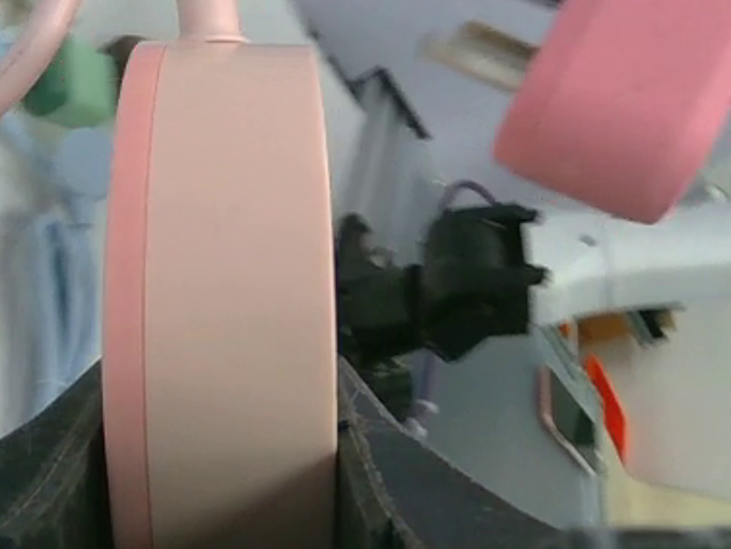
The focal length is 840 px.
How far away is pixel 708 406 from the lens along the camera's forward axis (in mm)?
2823

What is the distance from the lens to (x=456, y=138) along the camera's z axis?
870 millimetres

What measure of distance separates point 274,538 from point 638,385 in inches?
120.06

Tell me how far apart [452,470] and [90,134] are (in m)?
0.350

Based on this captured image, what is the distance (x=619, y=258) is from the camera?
53.5 cm

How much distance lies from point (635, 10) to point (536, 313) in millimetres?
424

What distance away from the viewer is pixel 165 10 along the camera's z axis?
55.1 cm

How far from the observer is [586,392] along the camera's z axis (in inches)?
43.93

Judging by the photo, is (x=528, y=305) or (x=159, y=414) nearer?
(x=159, y=414)

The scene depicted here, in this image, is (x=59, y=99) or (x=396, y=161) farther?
(x=396, y=161)

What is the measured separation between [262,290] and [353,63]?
2.460 ft

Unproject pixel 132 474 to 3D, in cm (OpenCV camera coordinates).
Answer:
(-2.8, 2.4, 9.8)

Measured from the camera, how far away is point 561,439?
3.220 ft

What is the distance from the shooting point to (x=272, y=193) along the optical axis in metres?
0.105

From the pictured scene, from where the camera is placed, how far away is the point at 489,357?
2.868 ft

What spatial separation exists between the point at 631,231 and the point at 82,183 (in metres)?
0.335

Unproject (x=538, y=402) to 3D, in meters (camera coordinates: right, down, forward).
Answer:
(0.187, 0.142, 0.963)

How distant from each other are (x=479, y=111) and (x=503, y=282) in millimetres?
350

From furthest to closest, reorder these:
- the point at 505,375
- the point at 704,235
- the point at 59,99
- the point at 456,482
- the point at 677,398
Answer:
the point at 677,398, the point at 505,375, the point at 704,235, the point at 59,99, the point at 456,482

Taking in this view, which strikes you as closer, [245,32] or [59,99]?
[59,99]

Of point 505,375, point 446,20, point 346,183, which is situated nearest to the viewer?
point 346,183

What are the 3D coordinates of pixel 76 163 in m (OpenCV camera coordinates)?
(-0.139, -0.053, 0.390)

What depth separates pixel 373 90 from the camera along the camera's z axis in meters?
0.816
